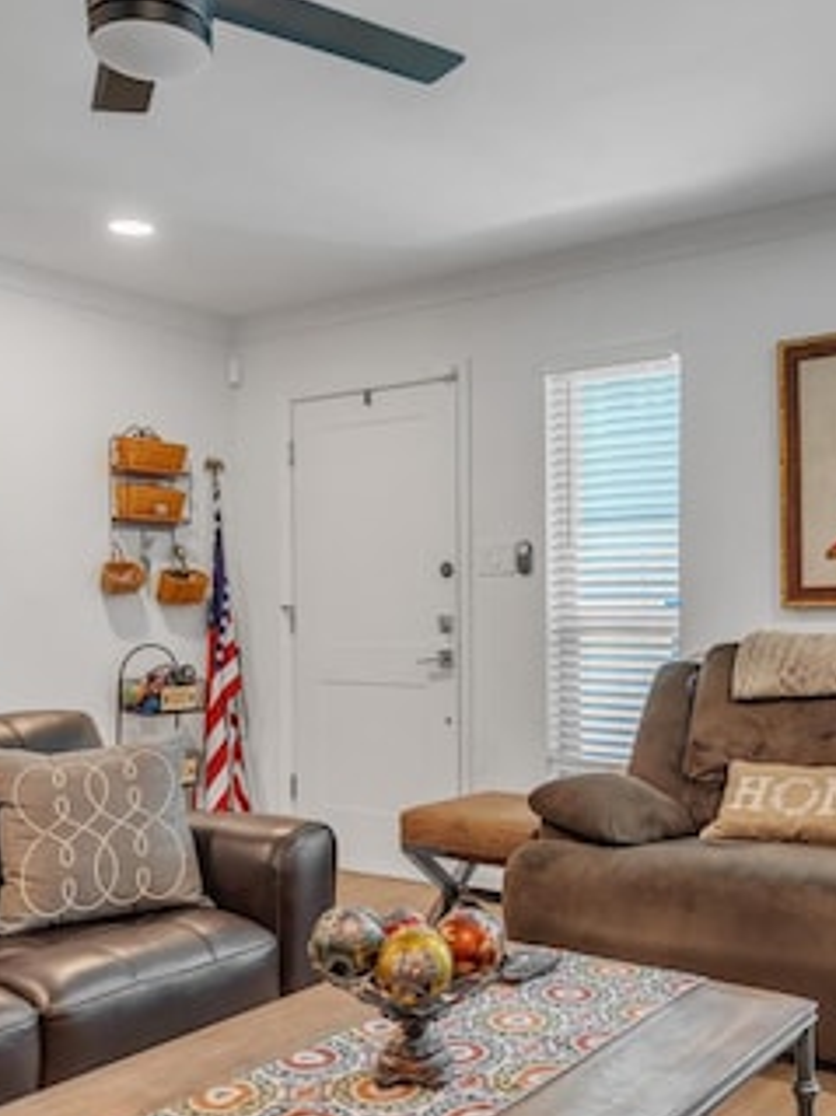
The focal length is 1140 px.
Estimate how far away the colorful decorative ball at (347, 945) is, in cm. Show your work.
Edges: (347, 905), (347, 985)
Physical span ≈ 11.8 cm
Apparent span = 985 − 905 = 80 px
Depth = focal length × physical span / apparent span = 1140 × 11.8 / 80 = 168.2 cm
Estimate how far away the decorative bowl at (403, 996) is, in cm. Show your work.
Edges: (308, 954), (503, 954)
Physical span ≈ 27.9 cm
Apparent span = 503 − 308 = 195 px
Depth = focal length × physical span / apparent span = 1140 × 27.9 / 195 = 163.1 cm
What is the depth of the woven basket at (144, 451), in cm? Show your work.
Edges: (109, 452), (188, 455)
Physical span ≈ 35.0 cm
Apparent span = √((188 − 109)² + (455 − 452)²) = 79 px
Depth = focal length × physical span / apparent span = 1140 × 35.0 / 79 = 505.1 cm
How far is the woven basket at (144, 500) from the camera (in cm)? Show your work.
Edges: (111, 500), (186, 506)
Physical span ≈ 33.4 cm
Apparent span = √((186 − 111)² + (506 − 500)²) = 75 px
Depth = focal length × physical span / apparent span = 1140 × 33.4 / 75 = 507.7 cm
